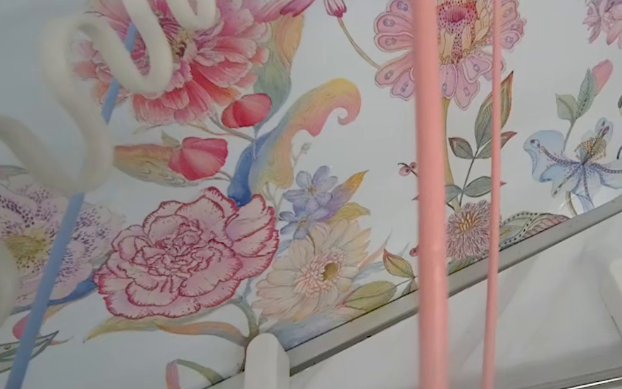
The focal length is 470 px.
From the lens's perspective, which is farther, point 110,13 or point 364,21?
point 364,21

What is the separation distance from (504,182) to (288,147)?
26.8 centimetres

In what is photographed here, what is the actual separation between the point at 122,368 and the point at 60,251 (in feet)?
0.548

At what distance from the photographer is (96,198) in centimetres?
40.8

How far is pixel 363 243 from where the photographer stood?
1.695 ft

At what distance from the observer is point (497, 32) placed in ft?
1.251

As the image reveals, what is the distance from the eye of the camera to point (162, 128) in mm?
384

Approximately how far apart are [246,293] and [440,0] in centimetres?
32.3

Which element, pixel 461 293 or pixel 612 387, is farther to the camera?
pixel 461 293

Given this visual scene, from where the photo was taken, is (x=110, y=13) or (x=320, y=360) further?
(x=320, y=360)

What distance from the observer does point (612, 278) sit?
456mm

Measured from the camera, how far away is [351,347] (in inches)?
20.95

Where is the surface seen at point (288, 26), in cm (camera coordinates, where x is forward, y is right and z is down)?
(35.6, -1.2, -11.5)

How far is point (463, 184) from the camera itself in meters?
0.505

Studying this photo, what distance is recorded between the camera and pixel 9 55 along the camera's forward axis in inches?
13.03

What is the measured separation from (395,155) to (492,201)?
140mm

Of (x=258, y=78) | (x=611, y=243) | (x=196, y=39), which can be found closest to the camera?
(x=196, y=39)

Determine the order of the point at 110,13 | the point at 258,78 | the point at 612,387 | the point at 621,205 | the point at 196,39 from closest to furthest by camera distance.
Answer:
the point at 110,13, the point at 196,39, the point at 258,78, the point at 612,387, the point at 621,205

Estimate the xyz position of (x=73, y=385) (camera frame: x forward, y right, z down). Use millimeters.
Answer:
(516, -208, 165)

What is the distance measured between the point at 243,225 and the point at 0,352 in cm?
21.1

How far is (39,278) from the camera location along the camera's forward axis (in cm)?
43.5

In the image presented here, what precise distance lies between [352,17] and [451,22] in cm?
9.0

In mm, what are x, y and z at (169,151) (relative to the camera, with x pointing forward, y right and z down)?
(397, -100, -32)
